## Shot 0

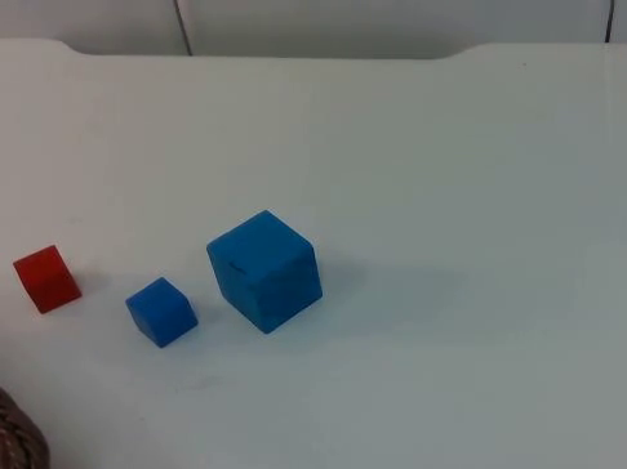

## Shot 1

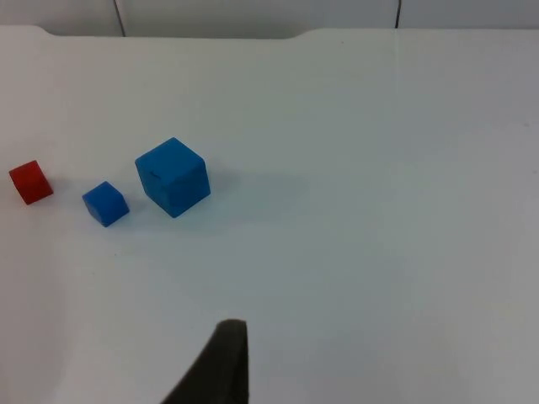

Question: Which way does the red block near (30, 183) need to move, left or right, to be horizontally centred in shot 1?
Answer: right

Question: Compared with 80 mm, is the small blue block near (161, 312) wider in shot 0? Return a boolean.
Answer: false

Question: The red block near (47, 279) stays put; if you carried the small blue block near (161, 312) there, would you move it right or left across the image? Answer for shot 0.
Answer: left

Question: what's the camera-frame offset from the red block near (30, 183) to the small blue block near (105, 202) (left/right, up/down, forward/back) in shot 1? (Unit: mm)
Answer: right 83 mm, down 20 mm and back 26 mm

